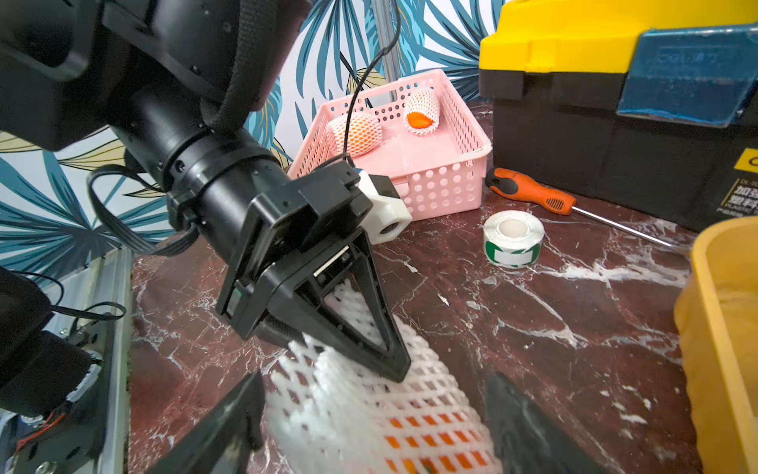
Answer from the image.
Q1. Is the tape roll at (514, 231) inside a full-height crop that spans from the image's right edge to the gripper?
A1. yes

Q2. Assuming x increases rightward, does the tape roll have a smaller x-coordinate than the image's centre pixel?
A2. no

